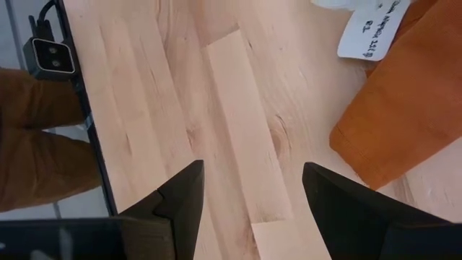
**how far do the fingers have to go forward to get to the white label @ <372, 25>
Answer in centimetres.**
9.4 cm.

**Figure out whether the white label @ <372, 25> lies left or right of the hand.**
Should be right.

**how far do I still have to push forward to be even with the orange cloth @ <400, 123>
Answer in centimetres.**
5.0 cm.

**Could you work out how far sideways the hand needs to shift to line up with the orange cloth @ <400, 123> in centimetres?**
10.3 cm right, approximately.

